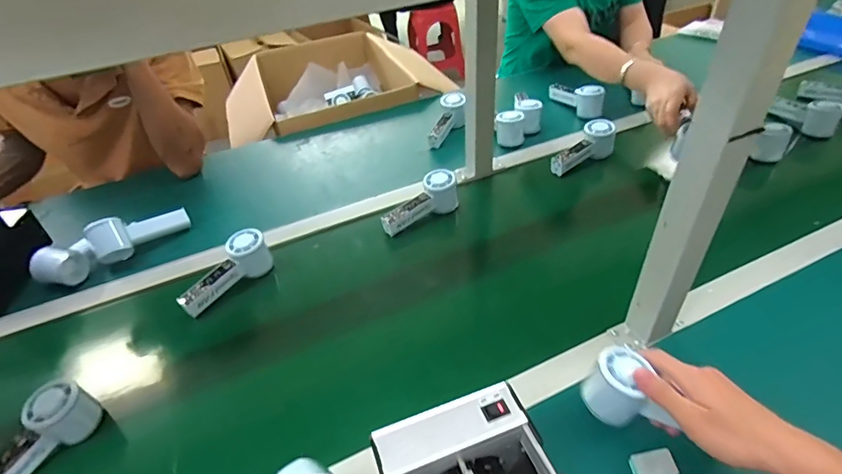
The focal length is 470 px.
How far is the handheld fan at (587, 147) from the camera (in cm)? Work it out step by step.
Edges: (550, 159), (616, 131)
Physical size ≈ 14.0 cm
Apparent size = √((616 − 550)² + (159 − 131)²) = 72 px
Distance from the camera = focal length × physical size ÷ apparent size = 470 × 14.0 ÷ 72 = 91.4 cm
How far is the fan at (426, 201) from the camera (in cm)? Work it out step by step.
Edges: (380, 218), (457, 186)
Physical size ≈ 14.5 cm
Apparent size = √((457 − 380)² + (218 − 186)²) = 83 px
Distance from the camera = focal length × physical size ÷ apparent size = 470 × 14.5 ÷ 83 = 82.1 cm
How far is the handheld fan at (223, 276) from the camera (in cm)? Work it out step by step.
Edges: (176, 300), (266, 243)
Physical size ≈ 16.3 cm
Apparent size = √((266 − 176)² + (300 − 243)²) = 107 px
Distance from the camera = focal length × physical size ÷ apparent size = 470 × 16.3 ÷ 107 = 71.6 cm
